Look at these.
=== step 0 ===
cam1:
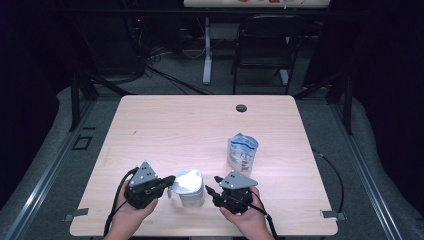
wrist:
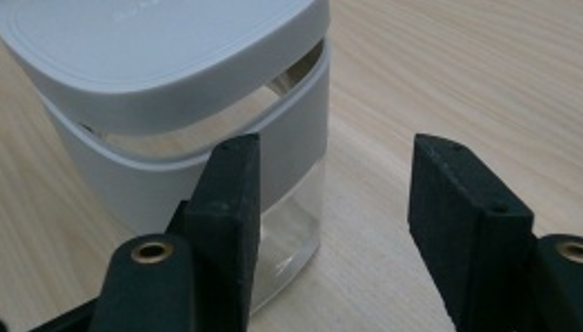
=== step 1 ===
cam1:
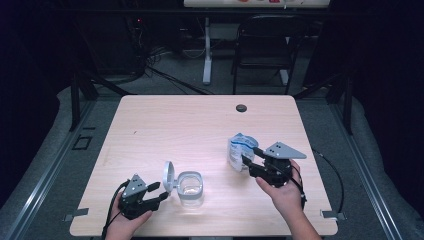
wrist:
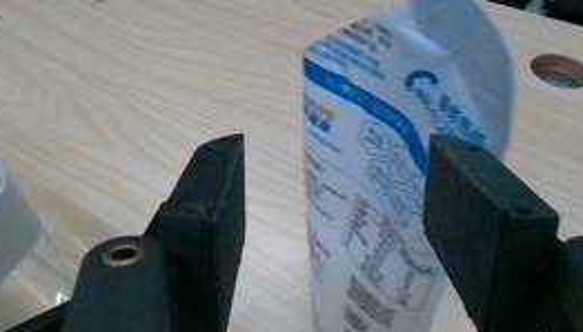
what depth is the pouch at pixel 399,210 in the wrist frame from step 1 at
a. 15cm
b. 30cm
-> a. 15cm
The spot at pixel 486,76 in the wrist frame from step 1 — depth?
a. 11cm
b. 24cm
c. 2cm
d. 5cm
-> a. 11cm
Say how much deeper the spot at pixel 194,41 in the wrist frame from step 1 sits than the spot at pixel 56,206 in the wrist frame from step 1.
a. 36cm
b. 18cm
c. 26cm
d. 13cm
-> d. 13cm
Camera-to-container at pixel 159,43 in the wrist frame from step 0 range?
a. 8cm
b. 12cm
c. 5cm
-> b. 12cm
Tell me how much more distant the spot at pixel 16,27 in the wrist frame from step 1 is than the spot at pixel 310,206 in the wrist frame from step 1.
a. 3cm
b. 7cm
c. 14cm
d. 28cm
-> d. 28cm
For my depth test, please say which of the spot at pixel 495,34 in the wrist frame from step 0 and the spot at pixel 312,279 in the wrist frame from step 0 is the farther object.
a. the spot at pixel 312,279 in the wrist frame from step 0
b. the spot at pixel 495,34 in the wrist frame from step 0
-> b. the spot at pixel 495,34 in the wrist frame from step 0
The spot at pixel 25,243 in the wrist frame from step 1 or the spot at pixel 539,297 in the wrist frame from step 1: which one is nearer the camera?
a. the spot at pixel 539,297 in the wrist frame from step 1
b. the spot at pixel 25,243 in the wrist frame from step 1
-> a. the spot at pixel 539,297 in the wrist frame from step 1
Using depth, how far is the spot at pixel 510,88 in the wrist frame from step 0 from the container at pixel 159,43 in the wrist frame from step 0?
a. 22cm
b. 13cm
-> a. 22cm
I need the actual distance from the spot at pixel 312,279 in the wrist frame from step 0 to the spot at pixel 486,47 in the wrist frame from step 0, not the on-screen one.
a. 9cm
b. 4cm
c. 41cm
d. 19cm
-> d. 19cm
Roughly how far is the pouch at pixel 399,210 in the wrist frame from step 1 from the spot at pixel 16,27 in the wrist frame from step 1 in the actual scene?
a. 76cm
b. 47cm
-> b. 47cm
